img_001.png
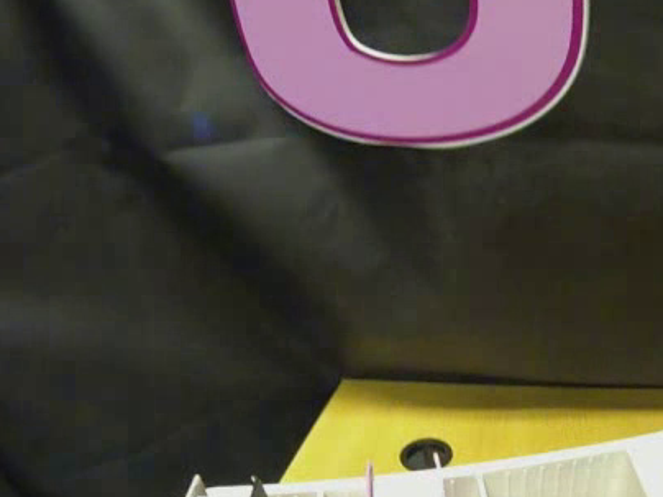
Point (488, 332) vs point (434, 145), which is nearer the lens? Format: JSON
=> {"estimate": "point (434, 145)"}
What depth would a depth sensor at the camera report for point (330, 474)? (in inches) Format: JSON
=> {"estimate_in": 18.7}
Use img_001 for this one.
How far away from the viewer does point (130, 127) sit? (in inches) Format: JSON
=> {"estimate_in": 18.4}
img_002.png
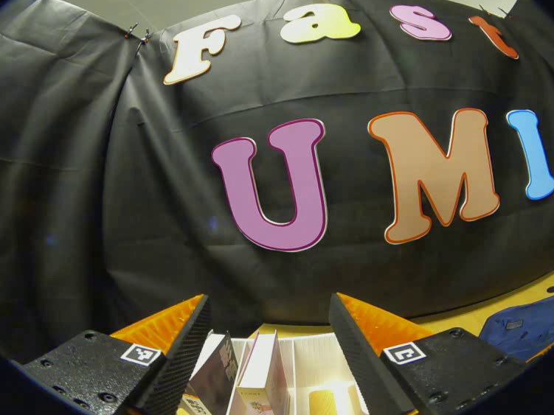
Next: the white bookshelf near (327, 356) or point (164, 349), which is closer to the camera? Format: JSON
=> {"estimate": "point (164, 349)"}
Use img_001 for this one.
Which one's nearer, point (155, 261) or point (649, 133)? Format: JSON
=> {"estimate": "point (649, 133)"}
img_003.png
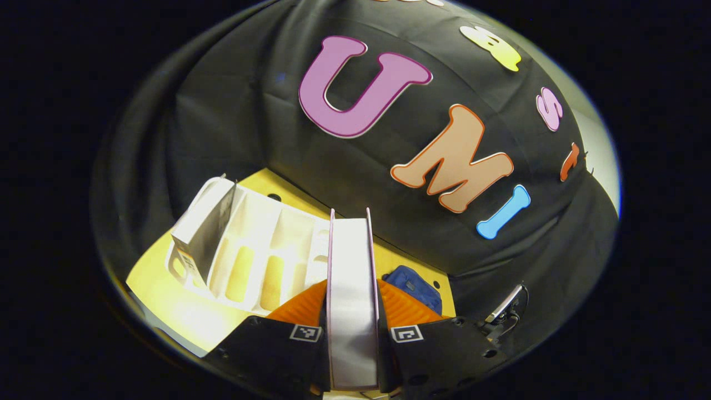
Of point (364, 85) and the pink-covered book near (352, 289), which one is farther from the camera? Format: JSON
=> {"estimate": "point (364, 85)"}
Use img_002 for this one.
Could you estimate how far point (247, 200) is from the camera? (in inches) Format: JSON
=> {"estimate_in": 22.4}
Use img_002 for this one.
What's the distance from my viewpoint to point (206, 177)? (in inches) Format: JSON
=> {"estimate_in": 24.3}
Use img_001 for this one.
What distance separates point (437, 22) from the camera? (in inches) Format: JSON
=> {"estimate_in": 12.9}
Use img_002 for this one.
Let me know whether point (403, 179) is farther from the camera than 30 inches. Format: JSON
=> {"estimate": false}
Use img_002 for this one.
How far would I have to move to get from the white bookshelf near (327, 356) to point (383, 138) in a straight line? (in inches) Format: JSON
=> {"estimate_in": 18.5}
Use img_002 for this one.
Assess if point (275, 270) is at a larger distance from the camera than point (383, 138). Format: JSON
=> {"estimate": true}
